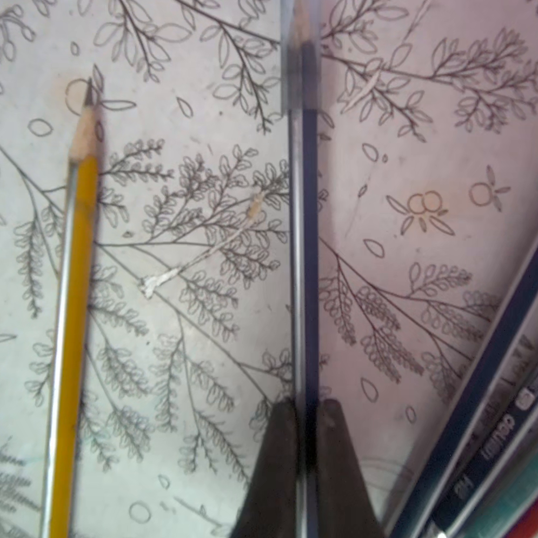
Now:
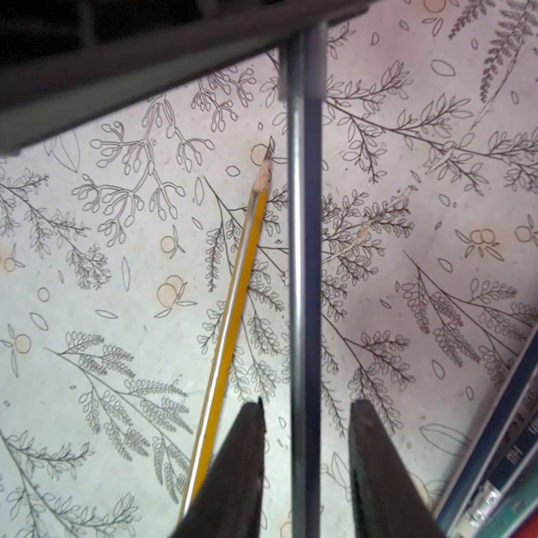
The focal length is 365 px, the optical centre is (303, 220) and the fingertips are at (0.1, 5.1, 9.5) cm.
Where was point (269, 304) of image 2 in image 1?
[126, 327]
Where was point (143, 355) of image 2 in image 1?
out of view
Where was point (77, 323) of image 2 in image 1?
out of view
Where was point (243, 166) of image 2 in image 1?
[55, 119]
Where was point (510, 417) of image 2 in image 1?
[464, 438]
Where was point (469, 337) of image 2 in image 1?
[409, 343]
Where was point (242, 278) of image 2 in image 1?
[74, 293]
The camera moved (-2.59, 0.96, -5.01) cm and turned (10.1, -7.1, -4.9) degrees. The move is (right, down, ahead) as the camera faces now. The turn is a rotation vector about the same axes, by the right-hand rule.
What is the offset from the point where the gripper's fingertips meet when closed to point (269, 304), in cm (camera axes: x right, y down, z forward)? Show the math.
Same point in image 1: (126, 327)
Lens distortion: small
With the camera's turn undone = (126, 327) rotated by (-10.1, 7.1, 4.9) degrees = (158, 379)
Parallax in x = 158 - 269 = -111 px
Pixels from centre = 158 - 303 = -145 px
Depth = (focal length × move right - pixels from centre × move ahead) / parallax = (365 × (-2.59) - (-145) × (-5.01)) / (-111) = (-945.35 - 726.45) / (-111) = -1671.8 / (-111) = 15.1 cm
Right of the camera ≈ -1.4 cm
Down from the camera ≈ 3.2 cm
Offset = (right, down, depth) - fingertips = (-1.4, 3.2, 15.1) - (0.1, 5.1, 9.5) = (-1.5, -1.9, 5.6) cm
Between the fingers? no
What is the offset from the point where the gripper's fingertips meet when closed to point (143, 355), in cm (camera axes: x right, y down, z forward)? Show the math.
Same point in image 1: out of view, so can't triangulate
Depth by eye ≈ 15.8 cm
Right of the camera ≈ -7.0 cm
Down from the camera ≈ 5.5 cm
Offset = (right, down, depth) - fingertips = (-7.0, 5.5, 15.8) - (0.1, 5.1, 9.5) = (-7.1, 0.4, 6.3) cm
Between the fingers? no
